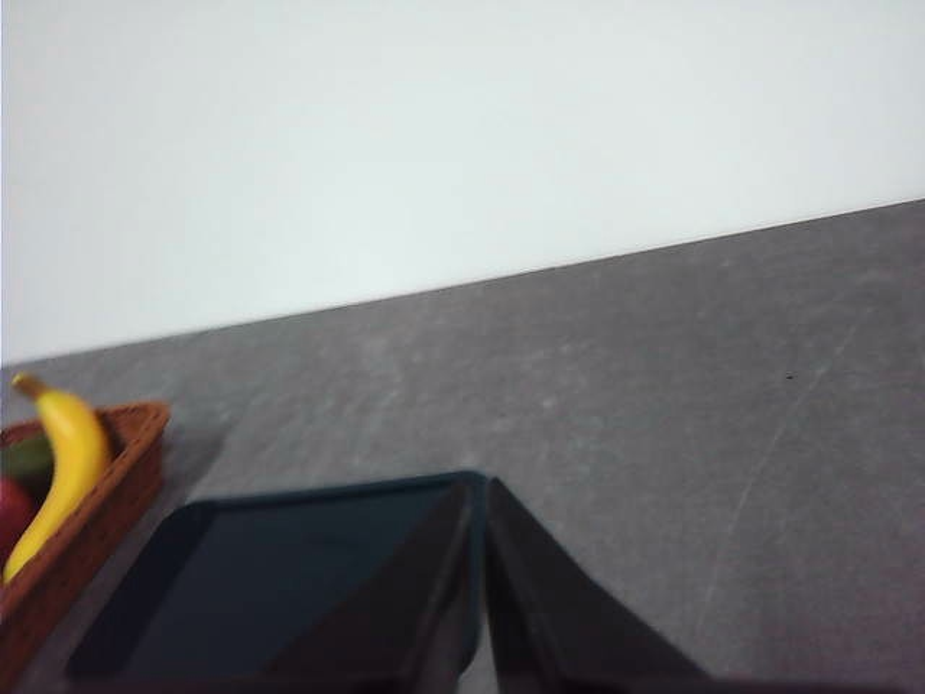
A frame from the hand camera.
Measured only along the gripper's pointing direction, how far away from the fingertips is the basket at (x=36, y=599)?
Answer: 232 mm
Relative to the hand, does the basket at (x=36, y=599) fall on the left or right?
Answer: left
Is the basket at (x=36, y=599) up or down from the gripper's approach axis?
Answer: down
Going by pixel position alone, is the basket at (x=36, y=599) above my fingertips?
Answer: no
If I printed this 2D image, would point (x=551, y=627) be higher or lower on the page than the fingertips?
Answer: lower
